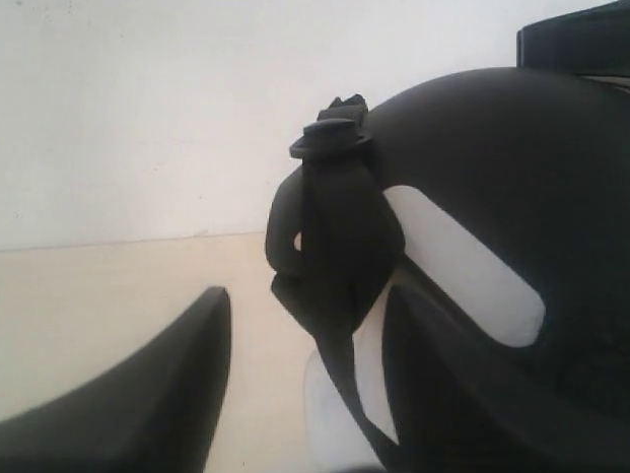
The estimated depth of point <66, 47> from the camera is 49.5 cm.
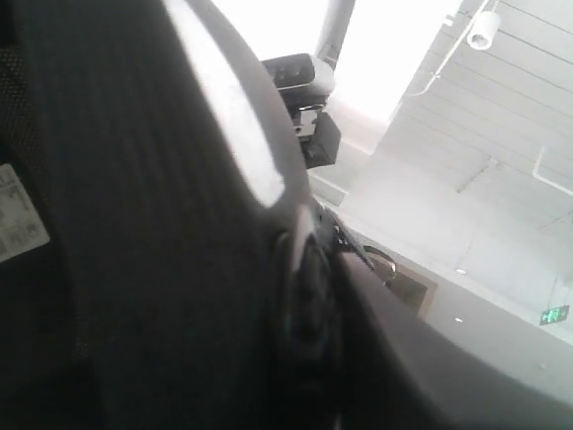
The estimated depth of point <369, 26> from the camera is 282.6 cm.
